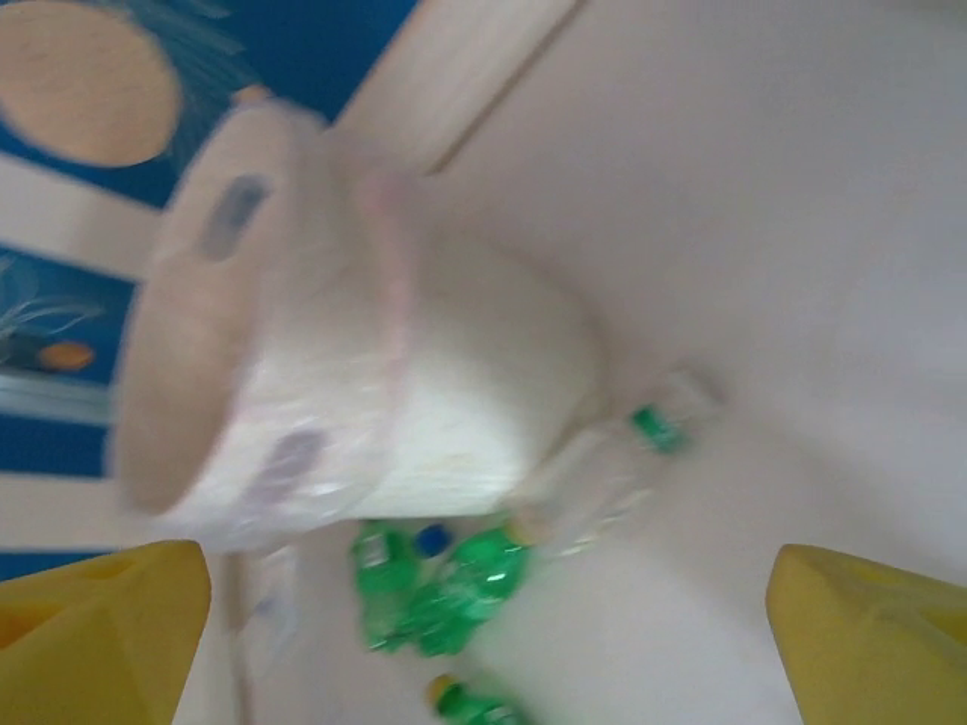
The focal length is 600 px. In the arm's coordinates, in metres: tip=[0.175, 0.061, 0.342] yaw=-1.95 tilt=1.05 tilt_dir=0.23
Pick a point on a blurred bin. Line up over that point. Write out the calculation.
Blurred bin: at (302, 379)
Going straight down, the gripper lands at: (922, 569)
Error right in the image ≈ -0.181 m
Error up in the image ≈ 0.084 m
Image right, in the arm's axes = (cos(yaw), sin(yaw)) = (cos(-1.95), sin(-1.95)) = (-0.370, -0.929)
Image up, in the arm's axes = (-sin(yaw), cos(yaw)) = (0.929, -0.370)
Move = error right × image right + error up × image up = -0.181 × (-0.370, -0.929) + 0.084 × (0.929, -0.370) = (0.145, 0.137) m
Goal = tip + move = (0.175, 0.061) + (0.145, 0.137) = (0.320, 0.198) m
Length of the move = √(0.145² + 0.137²) = 0.199 m
Lined up already (within 0.02 m)? 0.199 ≥ 0.02, so no
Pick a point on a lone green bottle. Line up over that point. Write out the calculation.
Lone green bottle: at (475, 703)
Going straight down, the gripper lands at: (922, 569)
Error right in the image ≈ -0.308 m
Error up in the image ≈ -0.103 m
Image right, in the arm's axes = (cos(yaw), sin(yaw)) = (cos(-1.95), sin(-1.95)) = (-0.370, -0.929)
Image up, in the arm's axes = (-sin(yaw), cos(yaw)) = (0.929, -0.370)
Move = error right × image right + error up × image up = -0.308 × (-0.370, -0.929) + (-0.103) × (0.929, -0.370) = (0.018, 0.324) m
Goal = tip + move = (0.175, 0.061) + (0.018, 0.324) = (0.193, 0.385) m
Length of the move = √(0.018² + 0.324²) = 0.324 m
Lined up already (within 0.02 m)? 0.324 ≥ 0.02, so no
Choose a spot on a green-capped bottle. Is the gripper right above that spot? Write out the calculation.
Green-capped bottle: at (621, 453)
Going straight down, the gripper lands at: (922, 569)
Error right in the image ≈ -0.149 m
Error up in the image ≈ 0.074 m
Image right, in the arm's axes = (cos(yaw), sin(yaw)) = (cos(-1.95), sin(-1.95)) = (-0.370, -0.929)
Image up, in the arm's axes = (-sin(yaw), cos(yaw)) = (0.929, -0.370)
Move = error right × image right + error up × image up = -0.149 × (-0.370, -0.929) + 0.074 × (0.929, -0.370) = (0.124, 0.111) m
Goal = tip + move = (0.175, 0.061) + (0.124, 0.111) = (0.299, 0.172) m
Length of the move = √(0.124² + 0.111²) = 0.166 m
Lined up (within 0.02 m)? 0.166 ≥ 0.02, so no
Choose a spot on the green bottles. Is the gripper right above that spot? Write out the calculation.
Green bottles: at (440, 583)
Going straight down, the gripper lands at: (922, 569)
Error right in the image ≈ -0.324 m
Error up in the image ≈ -0.014 m
Image right, in the arm's axes = (cos(yaw), sin(yaw)) = (cos(-1.95), sin(-1.95)) = (-0.370, -0.929)
Image up, in the arm's axes = (-sin(yaw), cos(yaw)) = (0.929, -0.370)
Move = error right × image right + error up × image up = -0.324 × (-0.370, -0.929) + (-0.014) × (0.929, -0.370) = (0.107, 0.306) m
Goal = tip + move = (0.175, 0.061) + (0.107, 0.306) = (0.282, 0.367) m
Length of the move = √(0.107² + 0.306²) = 0.324 m
Lined up (within 0.02 m)? 0.324 ≥ 0.02, so no
